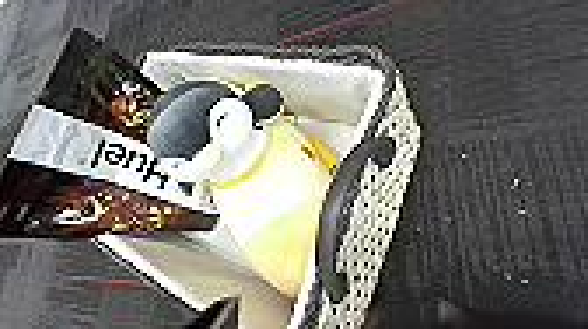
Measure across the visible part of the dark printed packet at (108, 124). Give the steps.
Actual size ≈ 22.4 cm
Opposite edges: (108, 47), (108, 229)
Size in the image = 229 - 47 = 182 px
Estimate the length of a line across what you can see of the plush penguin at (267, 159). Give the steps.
Actual size ≈ 12.7 cm
Opposite edges: (219, 203), (300, 130)
Size in the image = √((300 - 219)² + (203 - 130)²) = 109 px
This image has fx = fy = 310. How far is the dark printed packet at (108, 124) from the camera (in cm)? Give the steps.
Depth = focal length × actual size / size in the image = 310 × 22.4 / 182 = 38.2 cm
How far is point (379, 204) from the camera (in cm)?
32.2
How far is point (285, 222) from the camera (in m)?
0.324
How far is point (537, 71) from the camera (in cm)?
35.6
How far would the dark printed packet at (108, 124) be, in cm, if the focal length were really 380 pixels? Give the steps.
Depth = focal length × actual size / size in the image = 380 × 22.4 / 182 = 46.8 cm
